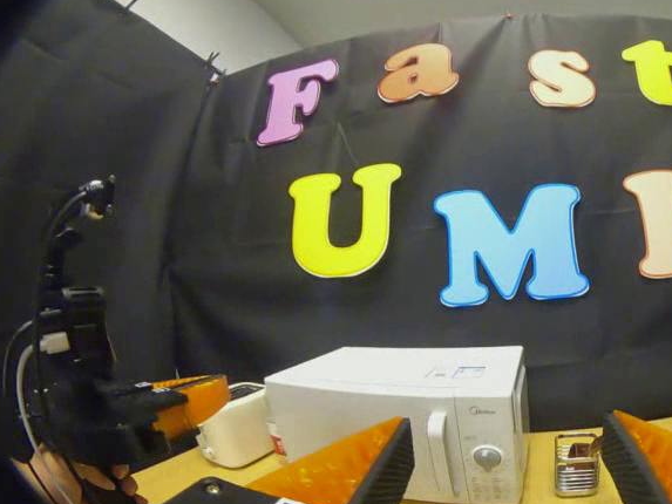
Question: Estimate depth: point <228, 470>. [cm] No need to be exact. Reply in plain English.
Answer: In this image, the depth of point <228, 470> is roughly 67 centimeters.

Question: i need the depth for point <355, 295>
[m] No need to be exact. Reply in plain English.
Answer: Point <355, 295> appears at a camera distance of 0.94 meters.

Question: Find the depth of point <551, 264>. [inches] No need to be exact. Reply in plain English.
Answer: From the lens, point <551, 264> is about 29 inches away.

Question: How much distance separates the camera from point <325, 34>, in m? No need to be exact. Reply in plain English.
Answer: Along the camera's viewing axis, point <325, 34> is 2.37 meters out.

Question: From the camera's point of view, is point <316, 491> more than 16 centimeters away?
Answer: Nope.

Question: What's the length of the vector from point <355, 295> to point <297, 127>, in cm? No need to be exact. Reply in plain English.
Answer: The direct distance between point <355, 295> and point <297, 127> works out to 60 centimeters.

